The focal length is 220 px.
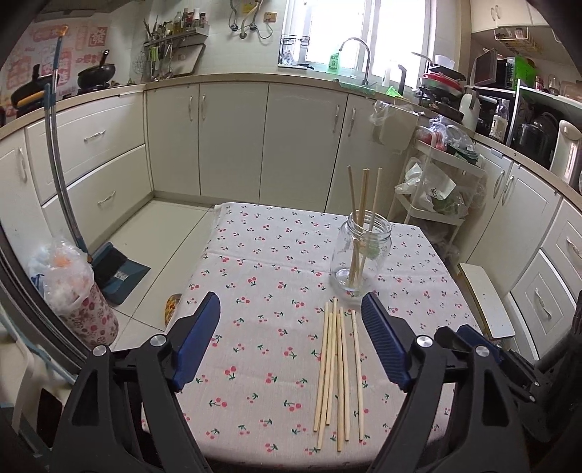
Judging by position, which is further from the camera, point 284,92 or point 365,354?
point 284,92

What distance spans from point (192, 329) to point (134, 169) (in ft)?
4.499

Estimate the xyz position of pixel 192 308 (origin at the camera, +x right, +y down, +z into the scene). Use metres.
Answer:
(-0.136, 0.100, 0.283)

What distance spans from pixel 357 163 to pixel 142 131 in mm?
1245

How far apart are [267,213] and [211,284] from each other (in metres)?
0.239

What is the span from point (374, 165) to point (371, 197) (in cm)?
18.4

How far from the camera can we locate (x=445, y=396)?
0.190 m

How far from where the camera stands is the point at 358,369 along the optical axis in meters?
0.240

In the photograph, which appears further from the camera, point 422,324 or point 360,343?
point 422,324

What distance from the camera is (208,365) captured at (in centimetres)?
22.0

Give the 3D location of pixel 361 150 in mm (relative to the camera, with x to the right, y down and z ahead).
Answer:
(349, -423, 1002)

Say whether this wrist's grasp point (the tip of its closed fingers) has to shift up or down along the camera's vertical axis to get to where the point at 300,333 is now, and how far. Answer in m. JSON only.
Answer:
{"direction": "down", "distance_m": 0.095}

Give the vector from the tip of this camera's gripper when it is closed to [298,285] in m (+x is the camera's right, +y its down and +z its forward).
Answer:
(0.014, 0.044, 0.224)

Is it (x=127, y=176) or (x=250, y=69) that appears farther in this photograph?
(x=250, y=69)

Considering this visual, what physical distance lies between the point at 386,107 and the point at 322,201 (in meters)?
0.608

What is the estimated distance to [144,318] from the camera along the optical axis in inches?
26.30

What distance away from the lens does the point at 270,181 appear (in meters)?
1.184

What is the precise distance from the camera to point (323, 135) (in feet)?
3.275

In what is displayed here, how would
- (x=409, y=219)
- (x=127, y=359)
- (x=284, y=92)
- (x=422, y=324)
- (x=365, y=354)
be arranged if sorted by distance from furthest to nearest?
(x=409, y=219), (x=284, y=92), (x=422, y=324), (x=365, y=354), (x=127, y=359)

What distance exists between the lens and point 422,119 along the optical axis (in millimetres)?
822

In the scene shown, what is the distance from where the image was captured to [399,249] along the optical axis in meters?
0.467

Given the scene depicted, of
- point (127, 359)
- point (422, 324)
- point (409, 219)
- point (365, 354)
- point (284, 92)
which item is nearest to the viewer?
point (127, 359)

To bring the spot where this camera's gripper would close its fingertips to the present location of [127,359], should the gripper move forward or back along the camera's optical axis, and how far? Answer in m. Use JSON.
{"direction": "back", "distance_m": 0.069}

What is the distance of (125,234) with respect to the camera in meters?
1.015

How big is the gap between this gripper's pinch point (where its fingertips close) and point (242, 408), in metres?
0.166

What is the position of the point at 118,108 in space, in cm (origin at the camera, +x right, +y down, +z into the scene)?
(-87.7, -65.5, 75.1)

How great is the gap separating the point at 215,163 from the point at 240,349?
3.652 feet
